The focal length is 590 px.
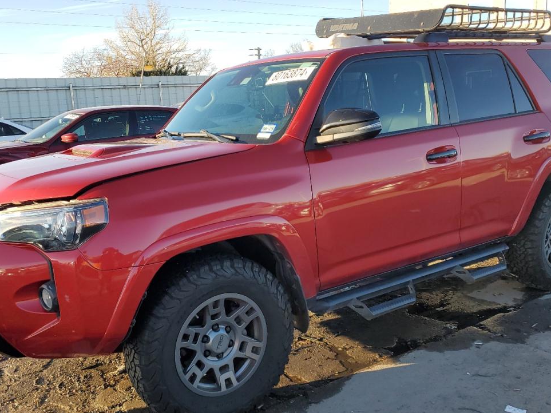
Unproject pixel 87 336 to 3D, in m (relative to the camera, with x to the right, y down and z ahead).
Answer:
(-0.85, 0.59, 2.67)

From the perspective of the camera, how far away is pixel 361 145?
136 inches

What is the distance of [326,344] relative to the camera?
13.2 feet

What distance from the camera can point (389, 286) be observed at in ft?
11.9

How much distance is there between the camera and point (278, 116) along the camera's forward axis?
3.45m

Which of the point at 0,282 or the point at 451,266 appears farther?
the point at 451,266

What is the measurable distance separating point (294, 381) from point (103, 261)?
148cm

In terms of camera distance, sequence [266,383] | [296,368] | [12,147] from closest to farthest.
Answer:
1. [266,383]
2. [296,368]
3. [12,147]

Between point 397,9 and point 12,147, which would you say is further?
point 397,9

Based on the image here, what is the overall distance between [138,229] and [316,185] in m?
1.04

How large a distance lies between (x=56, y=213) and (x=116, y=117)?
21.9 feet

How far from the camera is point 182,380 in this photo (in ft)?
9.41

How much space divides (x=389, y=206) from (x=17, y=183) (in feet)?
6.72

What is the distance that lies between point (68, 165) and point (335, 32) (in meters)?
2.94

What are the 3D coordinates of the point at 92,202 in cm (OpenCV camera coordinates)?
(-81, -2, 262)

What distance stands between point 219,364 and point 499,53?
315 centimetres

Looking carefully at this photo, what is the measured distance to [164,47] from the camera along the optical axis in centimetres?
4759

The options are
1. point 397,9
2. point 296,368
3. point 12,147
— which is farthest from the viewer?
point 397,9

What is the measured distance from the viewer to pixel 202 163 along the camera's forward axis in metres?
2.94

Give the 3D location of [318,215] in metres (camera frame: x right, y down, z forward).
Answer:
(0.24, 0.05, 3.22)

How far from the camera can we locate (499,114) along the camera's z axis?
4.27m

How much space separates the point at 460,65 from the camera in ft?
13.7

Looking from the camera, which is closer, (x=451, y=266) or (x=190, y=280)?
(x=190, y=280)
